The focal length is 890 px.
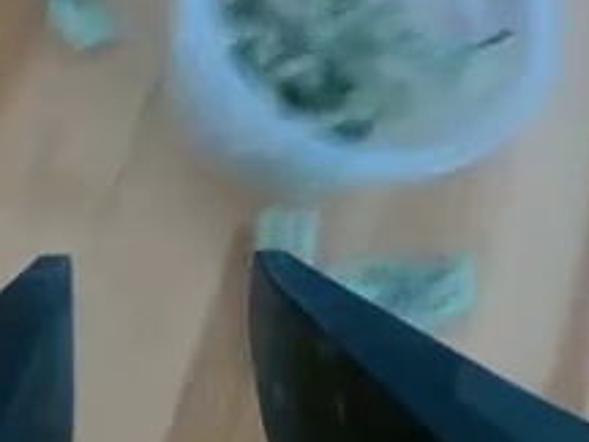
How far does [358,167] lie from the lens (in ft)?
0.76

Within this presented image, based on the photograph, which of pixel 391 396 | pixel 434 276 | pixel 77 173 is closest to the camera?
pixel 391 396

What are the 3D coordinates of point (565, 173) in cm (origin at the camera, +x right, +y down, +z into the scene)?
(9.8, -1.9, 36.0)

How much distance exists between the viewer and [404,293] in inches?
12.47

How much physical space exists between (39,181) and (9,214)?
0.01 m

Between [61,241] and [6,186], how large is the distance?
26mm

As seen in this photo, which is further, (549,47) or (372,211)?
(372,211)

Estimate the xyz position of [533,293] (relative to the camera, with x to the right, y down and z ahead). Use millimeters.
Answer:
(81, 25, 343)

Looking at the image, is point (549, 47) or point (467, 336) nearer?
point (549, 47)

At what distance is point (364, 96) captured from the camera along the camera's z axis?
27.2 centimetres

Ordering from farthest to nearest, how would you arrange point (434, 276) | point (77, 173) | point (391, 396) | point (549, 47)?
1. point (434, 276)
2. point (77, 173)
3. point (549, 47)
4. point (391, 396)

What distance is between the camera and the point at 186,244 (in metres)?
0.30

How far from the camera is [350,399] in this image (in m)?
0.08

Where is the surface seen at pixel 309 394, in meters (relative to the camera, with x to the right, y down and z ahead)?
(0.001, 0.016, 0.089)

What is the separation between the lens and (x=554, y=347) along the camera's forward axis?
34.1 centimetres

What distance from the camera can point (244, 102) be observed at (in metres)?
0.23

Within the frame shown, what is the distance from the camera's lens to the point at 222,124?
25.7 centimetres

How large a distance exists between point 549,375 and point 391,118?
0.12 metres

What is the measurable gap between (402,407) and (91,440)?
0.22 meters

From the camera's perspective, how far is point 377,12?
0.28 m

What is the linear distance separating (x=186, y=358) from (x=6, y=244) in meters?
0.07

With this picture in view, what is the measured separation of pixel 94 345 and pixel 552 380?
6.31 inches

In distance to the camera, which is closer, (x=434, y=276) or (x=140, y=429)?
(x=140, y=429)
